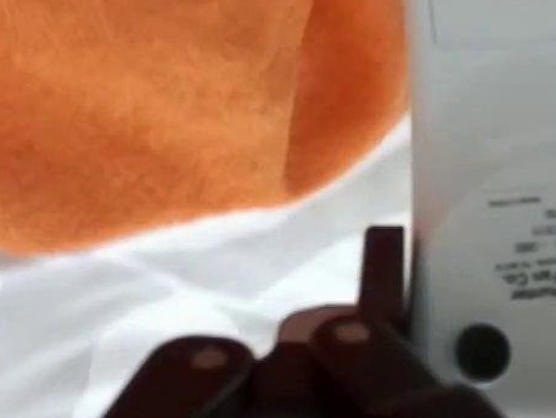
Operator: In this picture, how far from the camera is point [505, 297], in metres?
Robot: 0.140
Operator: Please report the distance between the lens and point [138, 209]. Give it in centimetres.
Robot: 27.5
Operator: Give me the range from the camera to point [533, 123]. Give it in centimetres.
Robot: 15.1
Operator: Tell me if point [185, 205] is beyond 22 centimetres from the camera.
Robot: yes
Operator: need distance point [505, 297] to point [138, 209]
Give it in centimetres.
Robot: 15.6
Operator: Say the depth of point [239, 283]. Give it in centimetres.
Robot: 41.7
